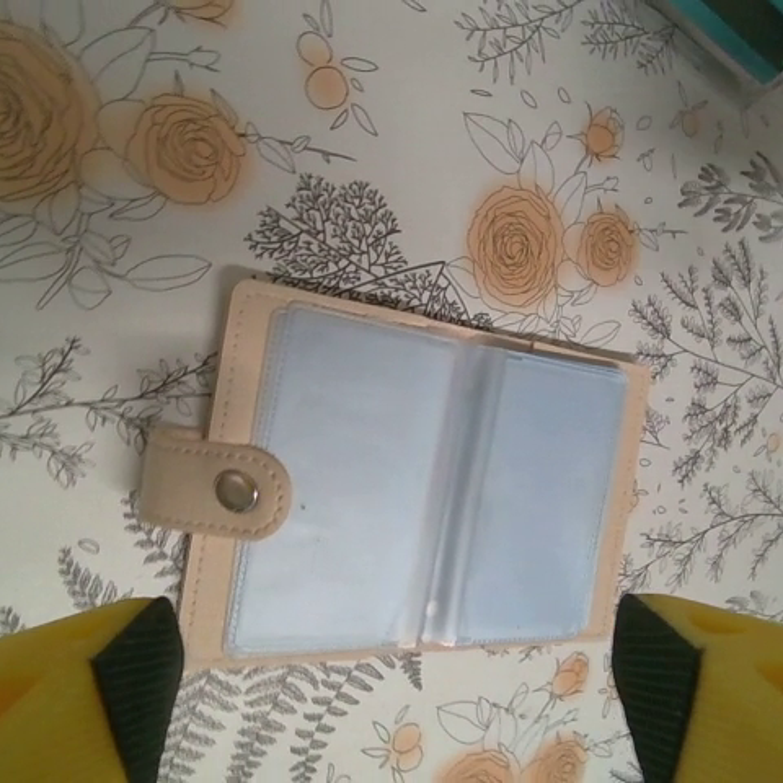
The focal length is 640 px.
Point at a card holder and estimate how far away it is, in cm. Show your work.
Pixel: (441, 465)
Endpoints: (359, 656), (414, 315)
Apparent size = √((414 − 359)² + (656 − 315)²) = 345 px
True size ≈ 10.2 cm
Distance = focal length × true size / apparent size = 640 × 10.2 / 345 = 18.9 cm
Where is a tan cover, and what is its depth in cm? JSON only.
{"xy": [256, 300], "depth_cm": 16.1}
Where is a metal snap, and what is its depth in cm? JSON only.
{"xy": [235, 488], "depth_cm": 14.0}
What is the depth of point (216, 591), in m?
0.169
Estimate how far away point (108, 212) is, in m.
0.150
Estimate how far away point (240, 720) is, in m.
0.179
